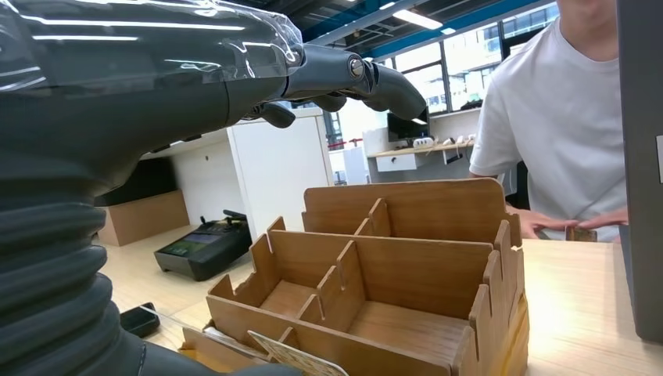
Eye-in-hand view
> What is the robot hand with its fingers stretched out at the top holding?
Nothing that can be seen.
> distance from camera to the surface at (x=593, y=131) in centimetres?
61.1
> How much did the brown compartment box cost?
The photo doesn't show what the box cost, so I can't tell.
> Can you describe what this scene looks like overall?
A dark robotic hand reaches in from the left above a light wooden desk, where a brown wooden box divided into compartments stands. A person in a white T-shirt is on the far side of the desk, and a black device sits off to the left. Behind them is an office with large windows and ceiling lights.
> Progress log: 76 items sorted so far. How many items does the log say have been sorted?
The log says 76 items have been sorted so far.
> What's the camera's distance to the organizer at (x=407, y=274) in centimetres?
22.4
